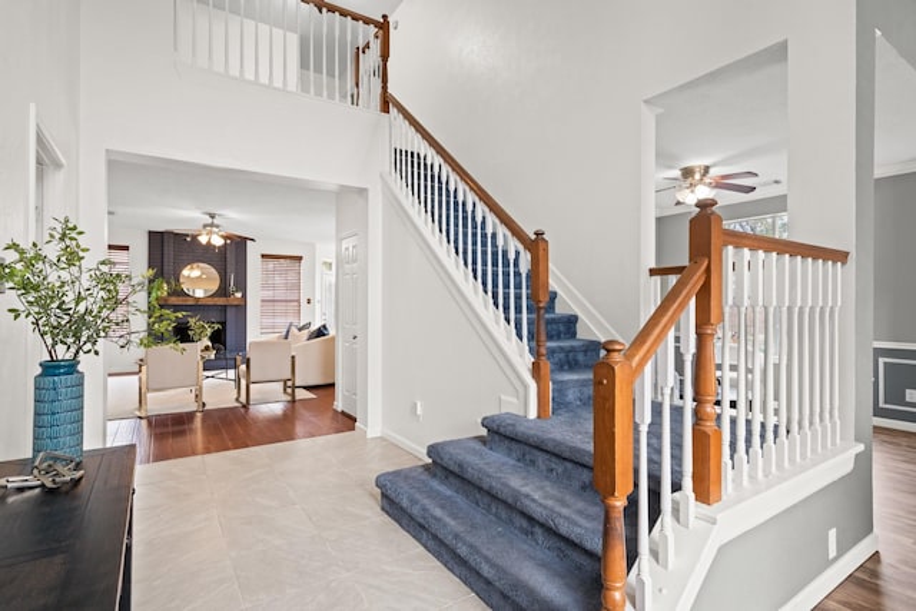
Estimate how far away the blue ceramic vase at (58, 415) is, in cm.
169.6
